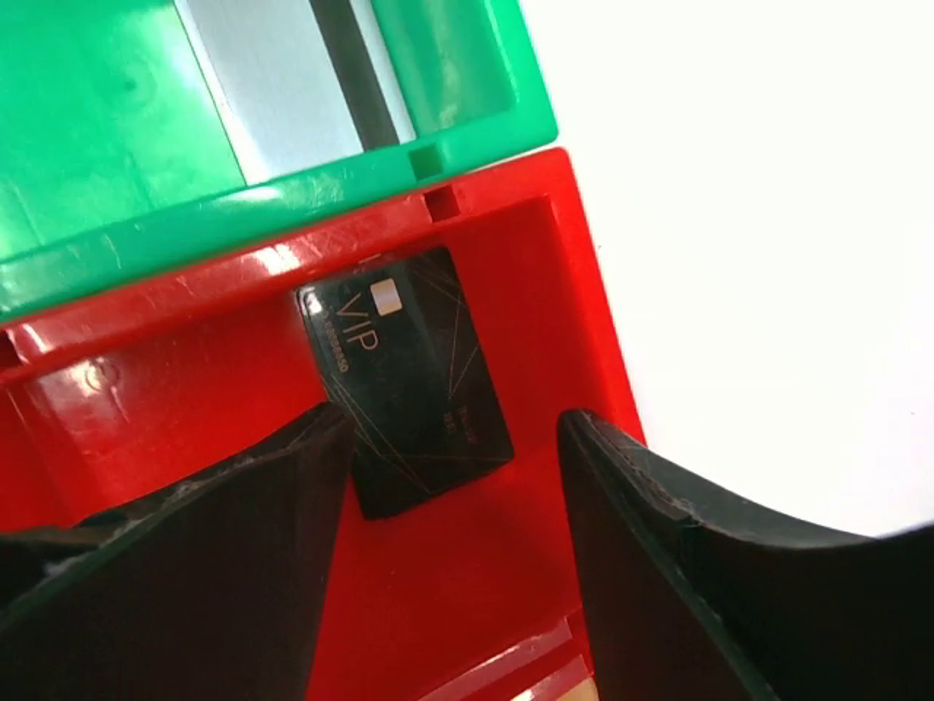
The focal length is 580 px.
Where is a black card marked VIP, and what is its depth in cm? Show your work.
Location: (390, 329)
Edge pixels: (373, 270), (442, 492)
Size in pixels = sqrt((442 - 373)**2 + (492 - 270)**2) = 232 px
Actual size ~ 8.3 cm
Distance = focal length * actual size / size in pixels = 580 * 8.3 / 232 = 20.8 cm
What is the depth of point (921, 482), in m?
0.319
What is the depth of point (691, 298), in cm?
25.3
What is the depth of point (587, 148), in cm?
23.0
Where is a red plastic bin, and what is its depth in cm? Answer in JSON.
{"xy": [134, 386], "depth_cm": 17.8}
